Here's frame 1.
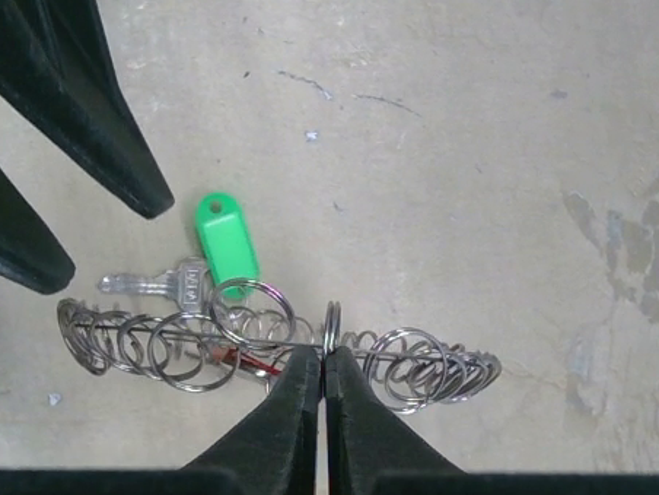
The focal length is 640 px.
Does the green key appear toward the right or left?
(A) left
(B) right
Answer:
A
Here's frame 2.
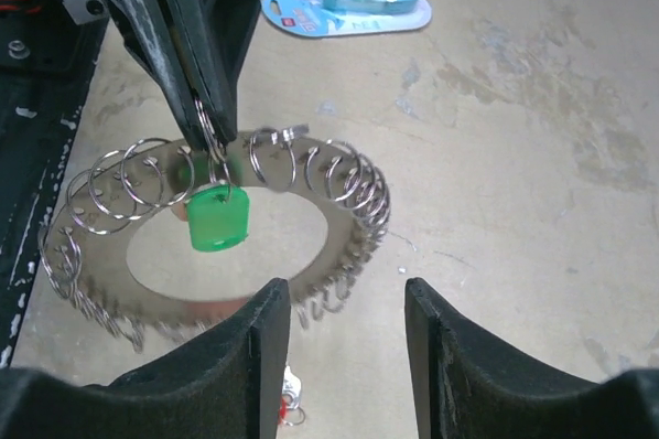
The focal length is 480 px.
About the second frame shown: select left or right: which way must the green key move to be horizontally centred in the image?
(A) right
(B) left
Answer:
A
